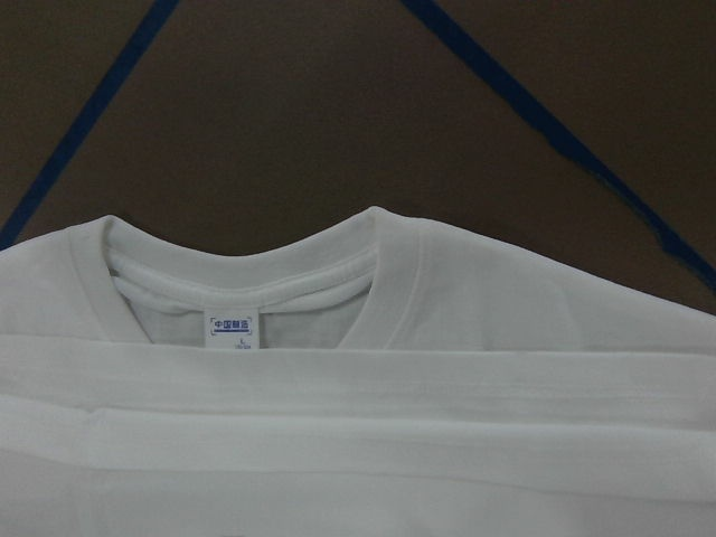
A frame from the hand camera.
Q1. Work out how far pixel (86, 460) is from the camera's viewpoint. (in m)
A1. Roughly 0.303 meters from the viewpoint.

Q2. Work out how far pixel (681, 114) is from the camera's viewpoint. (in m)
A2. Roughly 0.225 meters from the viewpoint.

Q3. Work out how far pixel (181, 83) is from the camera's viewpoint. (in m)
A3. Roughly 0.263 meters from the viewpoint.

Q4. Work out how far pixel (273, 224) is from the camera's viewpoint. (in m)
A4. Roughly 0.266 meters from the viewpoint.

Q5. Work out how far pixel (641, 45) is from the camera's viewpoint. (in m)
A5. Roughly 0.223 meters from the viewpoint.

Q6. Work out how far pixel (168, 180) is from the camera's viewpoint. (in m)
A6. Roughly 0.272 meters from the viewpoint.

